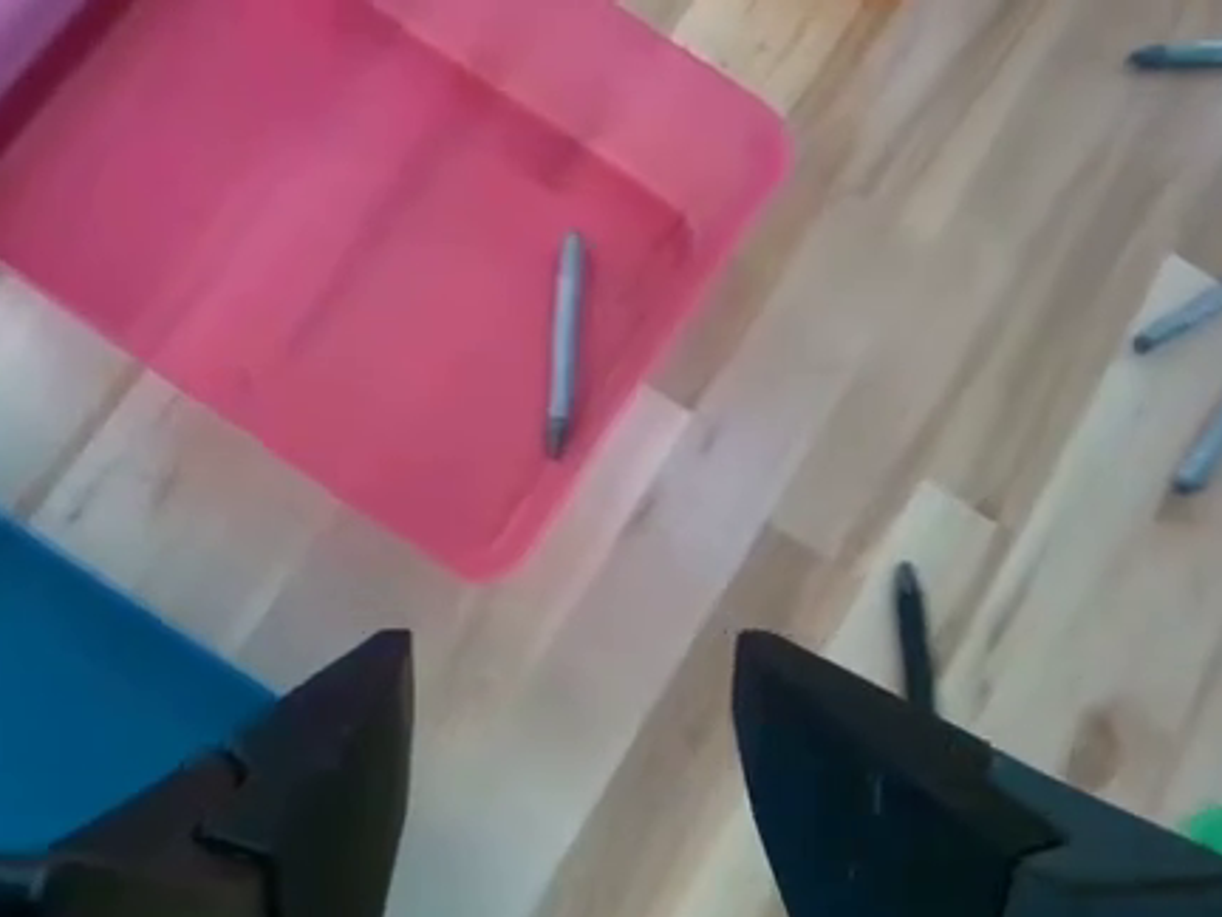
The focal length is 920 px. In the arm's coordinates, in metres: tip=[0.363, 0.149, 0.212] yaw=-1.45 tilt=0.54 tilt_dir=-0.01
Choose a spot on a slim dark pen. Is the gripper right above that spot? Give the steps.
Slim dark pen: pixel (912, 604)
Where the gripper would land: (492, 686)
Error right in the image ≈ 0.158 m
Error up in the image ≈ 0.030 m
Image right, in the arm's axes = (cos(yaw), sin(yaw)) = (cos(-1.45), sin(-1.45)) = (0.121, -0.993)
Image up, in the arm's axes = (-sin(yaw), cos(yaw)) = (0.993, 0.121)
Move = error right · image right + error up · image up = 0.158 · (0.121, -0.993) + 0.030 · (0.993, 0.121) = (0.049, -0.153) m
New position = tip + move = (0.363, 0.149) + (0.049, -0.153) = (0.412, -0.004) m
Distance to move = √(0.049² + (-0.153)²) = 0.161 m
Lined up (within 0.02 m)? 0.161 ≥ 0.02, so no
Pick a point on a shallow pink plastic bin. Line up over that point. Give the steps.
Shallow pink plastic bin: pixel (284, 179)
Where the gripper would land: (492, 686)
Error right in the image ≈ -0.081 m
Error up in the image ≈ 0.191 m
Image right, in the arm's axes = (cos(yaw), sin(yaw)) = (cos(-1.45), sin(-1.45)) = (0.121, -0.993)
Image up, in the arm's axes = (-sin(yaw), cos(yaw)) = (0.993, 0.121)
Move = error right · image right + error up · image up = -0.081 · (0.121, -0.993) + 0.191 · (0.993, 0.121) = (0.180, 0.104) m
New position = tip + move = (0.363, 0.149) + (0.180, 0.104) = (0.543, 0.253) m
Distance to move = √(0.180² + 0.104²) = 0.208 m
Lined up before moving (within 0.02 m)? 0.208 ≥ 0.02, so no
